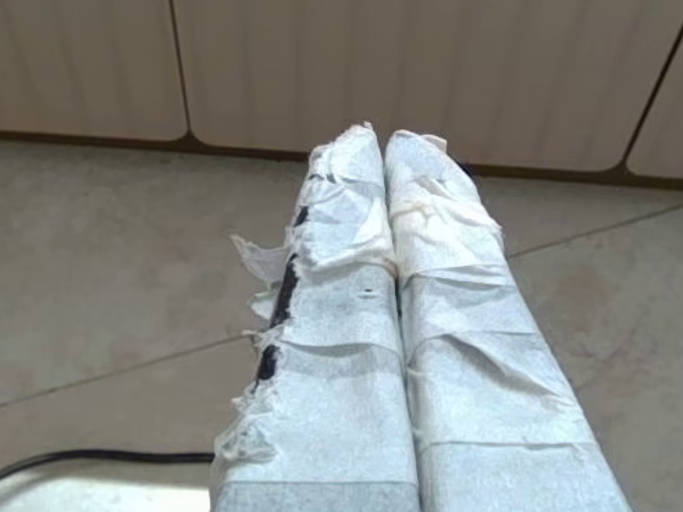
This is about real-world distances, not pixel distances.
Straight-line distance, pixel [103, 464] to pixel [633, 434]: 45.4 centimeters.
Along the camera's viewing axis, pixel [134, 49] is 80.1 centimeters out.
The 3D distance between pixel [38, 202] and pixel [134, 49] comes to 21.4 centimeters.
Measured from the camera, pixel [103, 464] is 76.2 centimeters away.
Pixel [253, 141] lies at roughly 90.3 centimeters from the camera.
